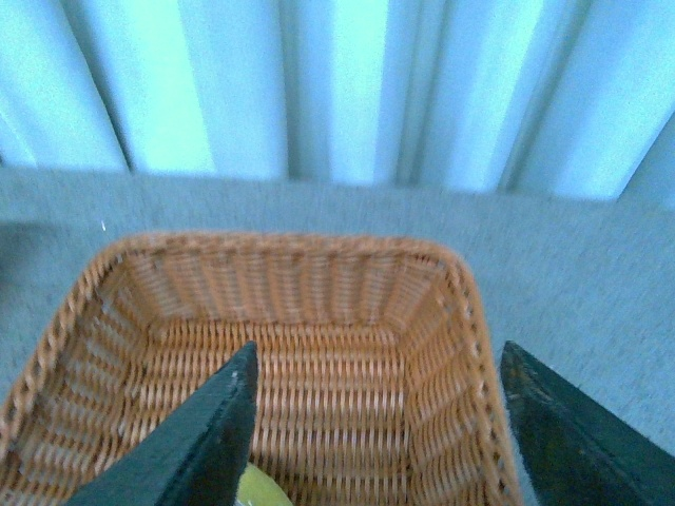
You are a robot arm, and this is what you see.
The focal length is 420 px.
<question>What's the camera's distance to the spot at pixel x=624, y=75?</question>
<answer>35.4 cm</answer>
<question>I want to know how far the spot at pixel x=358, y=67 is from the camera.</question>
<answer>35.3 cm</answer>
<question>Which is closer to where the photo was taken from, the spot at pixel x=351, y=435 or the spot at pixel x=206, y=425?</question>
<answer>the spot at pixel x=206, y=425</answer>
